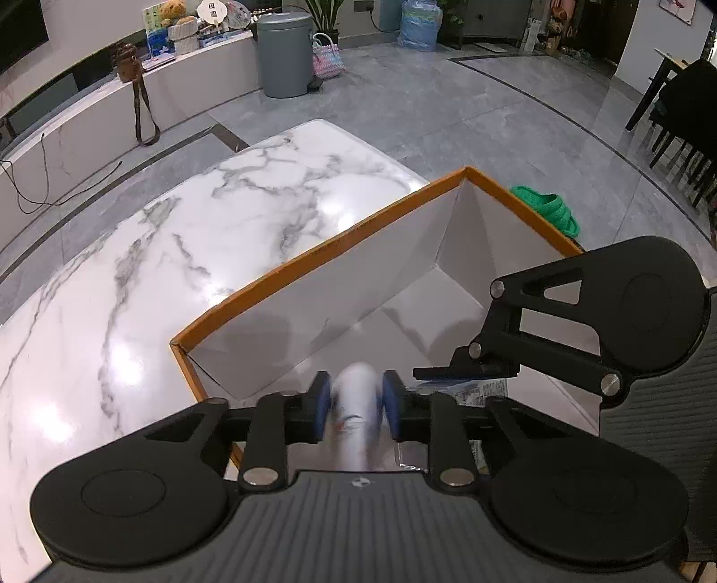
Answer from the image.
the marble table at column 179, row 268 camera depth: 299 mm
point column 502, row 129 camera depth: 1274 mm
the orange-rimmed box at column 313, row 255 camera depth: 169 mm
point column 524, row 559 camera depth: 33 mm
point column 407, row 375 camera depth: 251 mm
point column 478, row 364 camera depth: 130 mm
